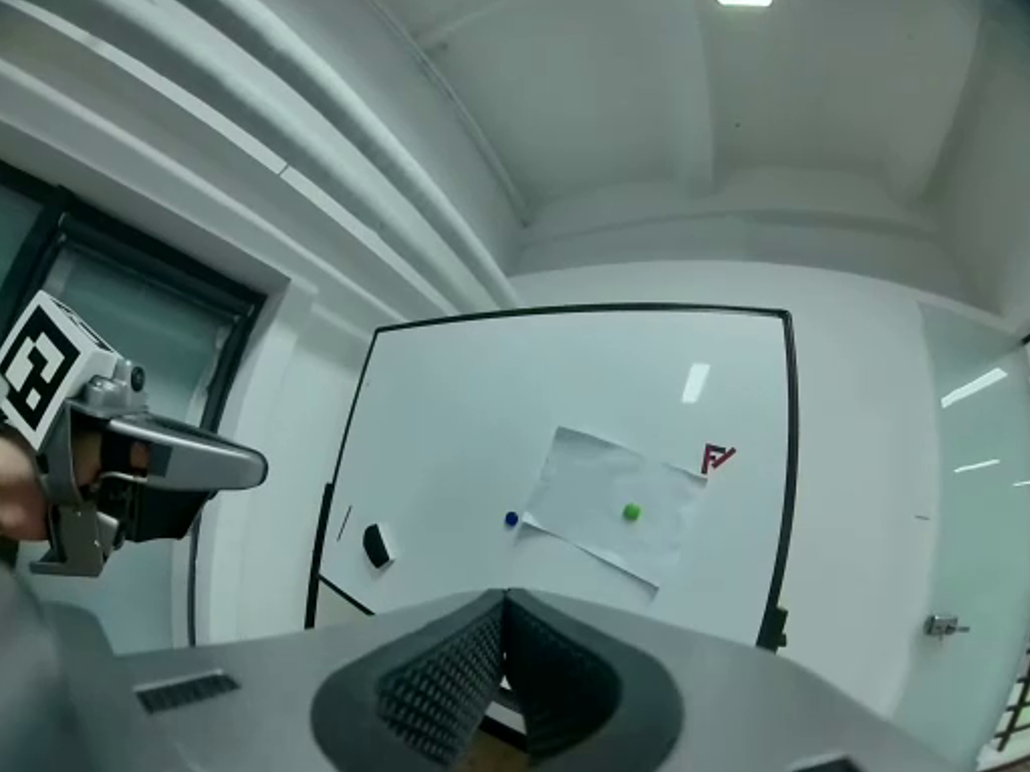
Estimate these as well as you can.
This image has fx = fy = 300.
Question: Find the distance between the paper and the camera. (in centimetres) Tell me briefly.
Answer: Estimated at 58.7 centimetres.

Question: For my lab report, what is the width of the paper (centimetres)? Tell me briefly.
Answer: About 21.4 centimetres, judging by the image.

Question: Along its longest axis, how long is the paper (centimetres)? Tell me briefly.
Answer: Maybe 30.1 centimetres.

